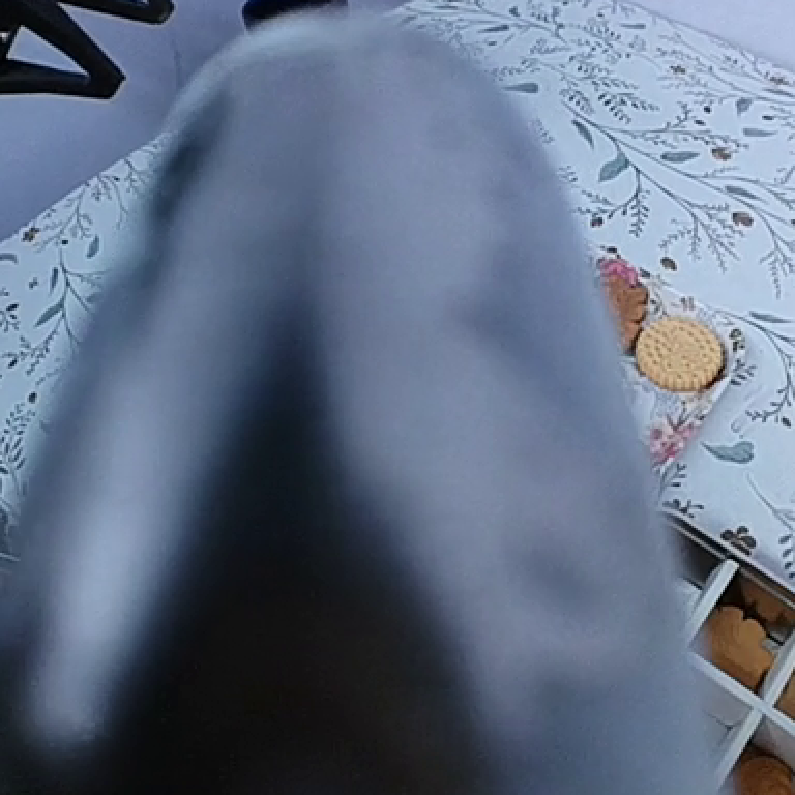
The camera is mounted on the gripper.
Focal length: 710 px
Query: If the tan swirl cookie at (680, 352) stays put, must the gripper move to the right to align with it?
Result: Yep.
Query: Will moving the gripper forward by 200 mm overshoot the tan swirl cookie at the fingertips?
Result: Nope.
